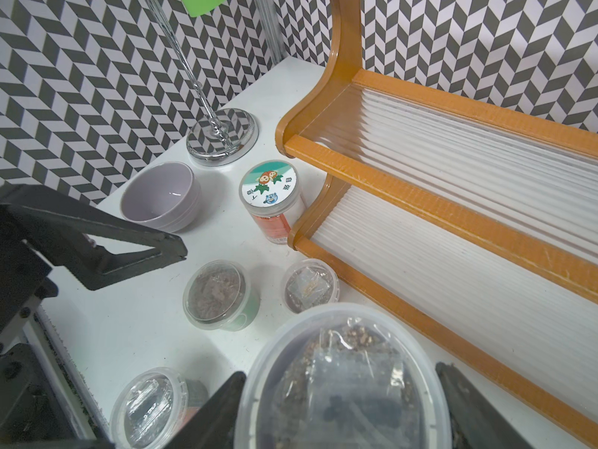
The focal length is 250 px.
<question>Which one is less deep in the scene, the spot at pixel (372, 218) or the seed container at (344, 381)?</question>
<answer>seed container at (344, 381)</answer>
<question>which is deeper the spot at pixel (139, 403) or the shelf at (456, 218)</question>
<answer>spot at pixel (139, 403)</answer>
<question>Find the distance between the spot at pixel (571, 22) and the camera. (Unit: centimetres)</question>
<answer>30.5</answer>
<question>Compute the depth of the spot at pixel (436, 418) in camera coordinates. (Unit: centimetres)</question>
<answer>6.9</answer>
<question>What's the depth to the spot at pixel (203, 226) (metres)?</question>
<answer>0.435</answer>
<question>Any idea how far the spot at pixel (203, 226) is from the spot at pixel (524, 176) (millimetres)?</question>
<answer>424</answer>
